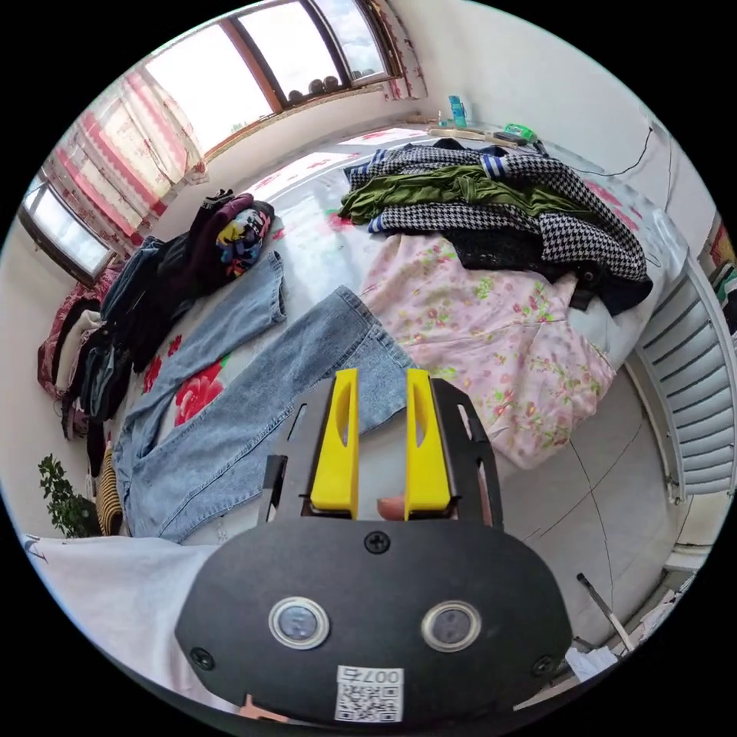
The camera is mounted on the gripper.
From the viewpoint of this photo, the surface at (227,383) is 337mm away.
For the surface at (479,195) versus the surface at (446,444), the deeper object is the surface at (479,195).
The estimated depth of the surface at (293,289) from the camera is 374mm.
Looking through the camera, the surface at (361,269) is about 345mm away.
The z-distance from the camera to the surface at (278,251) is 450mm.
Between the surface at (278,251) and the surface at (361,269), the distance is 264mm.
